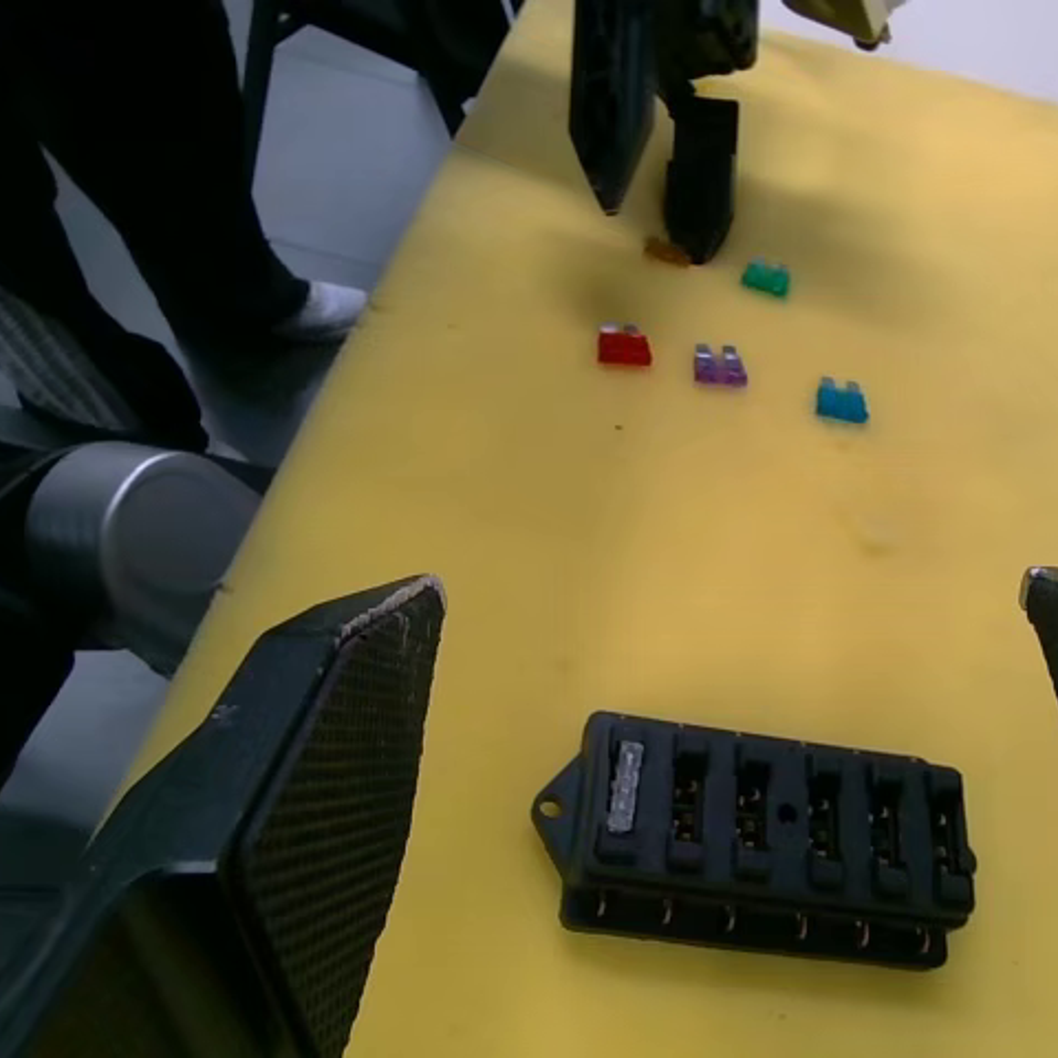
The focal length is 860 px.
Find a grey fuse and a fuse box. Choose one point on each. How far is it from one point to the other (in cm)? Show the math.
Grey fuse: at (622, 785), depth: about 18.6 cm
Fuse box: at (761, 840), depth: about 18.9 cm
Difference in the image plane: about 3.3 cm
Depth difference = 18.9 - 18.6 = 0.3 cm
Distance = sqrt(difference in the image plane^2 + depth difference^2) = sqrt(3.3^2 + 0.3^2) = 3.3 cm
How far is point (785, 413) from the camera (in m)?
0.303
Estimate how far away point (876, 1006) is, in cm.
20.4
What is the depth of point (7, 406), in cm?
91.3
